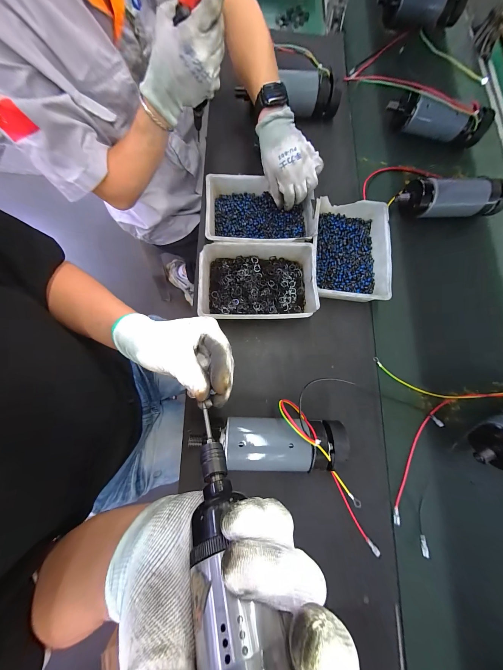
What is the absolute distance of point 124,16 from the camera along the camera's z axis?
0.344 m

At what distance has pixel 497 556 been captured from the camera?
392 millimetres

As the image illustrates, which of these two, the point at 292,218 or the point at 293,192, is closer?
the point at 293,192

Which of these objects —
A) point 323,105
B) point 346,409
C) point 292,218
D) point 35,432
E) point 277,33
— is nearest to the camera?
point 35,432

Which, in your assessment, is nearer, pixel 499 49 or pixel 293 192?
pixel 293 192

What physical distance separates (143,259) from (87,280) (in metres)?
0.748

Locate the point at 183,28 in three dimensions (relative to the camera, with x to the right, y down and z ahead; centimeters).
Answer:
(-8.4, -37.8, 28.1)

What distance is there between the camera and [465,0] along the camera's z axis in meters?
0.631

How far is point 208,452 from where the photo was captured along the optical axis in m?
0.163

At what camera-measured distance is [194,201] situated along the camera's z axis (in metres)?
0.633

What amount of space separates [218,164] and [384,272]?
449 millimetres

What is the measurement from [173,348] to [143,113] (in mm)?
386

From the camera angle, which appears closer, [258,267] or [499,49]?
[258,267]

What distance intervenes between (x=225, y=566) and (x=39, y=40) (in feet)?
1.906

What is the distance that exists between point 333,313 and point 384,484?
305mm

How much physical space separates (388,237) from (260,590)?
1.701 feet

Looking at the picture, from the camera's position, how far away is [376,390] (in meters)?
0.410

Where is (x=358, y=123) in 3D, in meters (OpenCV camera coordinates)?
(0.279, -0.553, 0.593)

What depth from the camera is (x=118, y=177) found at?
0.407 m

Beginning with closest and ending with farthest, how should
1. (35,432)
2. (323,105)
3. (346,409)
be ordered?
(35,432) < (346,409) < (323,105)

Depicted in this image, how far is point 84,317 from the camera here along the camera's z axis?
11.40 inches

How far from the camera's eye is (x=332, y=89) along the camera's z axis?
494mm

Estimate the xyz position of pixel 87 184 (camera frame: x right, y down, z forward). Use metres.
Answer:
(-0.289, -0.266, 0.401)
